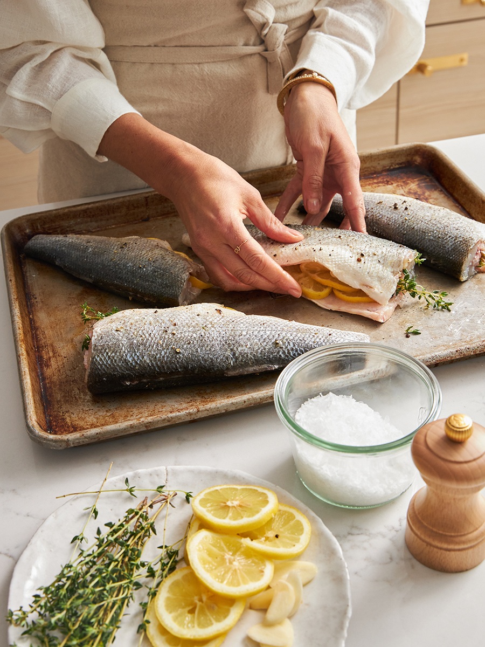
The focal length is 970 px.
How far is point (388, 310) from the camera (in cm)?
86.2
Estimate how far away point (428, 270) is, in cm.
92.2
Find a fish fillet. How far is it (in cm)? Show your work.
Position in the image: (195, 346)
Opposite edges: (84, 356), (364, 334)
Apparent span = √((364 − 84)² + (356 − 334)²) = 281 px
Actual span ≈ 23.3 cm
Distance = focal length × actual span ÷ apparent span = 970 × 23.3 ÷ 281 = 80.4 cm
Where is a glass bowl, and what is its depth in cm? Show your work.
Position in the image: (349, 426)
Opposite edges: (350, 507), (361, 343)
Apparent span = √((361 − 350)² + (507 − 343)²) = 164 px
Actual span ≈ 11.6 cm
Distance = focal length × actual span ÷ apparent span = 970 × 11.6 ÷ 164 = 68.6 cm
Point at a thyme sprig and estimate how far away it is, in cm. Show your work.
Position in the image: (422, 292)
Opposite edges: (399, 280), (449, 307)
Apparent span = √((449 − 399)² + (307 − 280)²) = 57 px
Actual span ≈ 5.0 cm
Distance = focal length × actual span ÷ apparent span = 970 × 5.0 ÷ 57 = 85.1 cm
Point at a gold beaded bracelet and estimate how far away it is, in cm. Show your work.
Position in the image: (302, 80)
Opposite edges: (278, 95), (326, 78)
Apparent span = √((326 − 278)² + (95 − 78)²) = 51 px
Actual span ≈ 5.2 cm
Distance = focal length × actual span ÷ apparent span = 970 × 5.2 ÷ 51 = 98.9 cm
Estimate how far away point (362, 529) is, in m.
0.674
